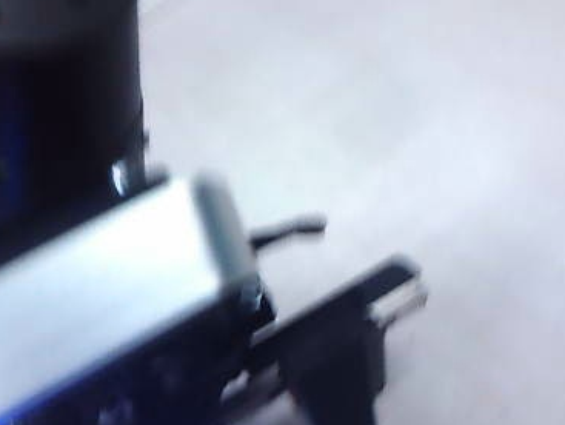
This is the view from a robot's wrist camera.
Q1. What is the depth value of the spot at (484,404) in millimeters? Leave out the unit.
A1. 243

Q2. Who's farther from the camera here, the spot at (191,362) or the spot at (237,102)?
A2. spot at (237,102)

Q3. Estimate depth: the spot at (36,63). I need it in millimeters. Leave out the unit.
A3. 166

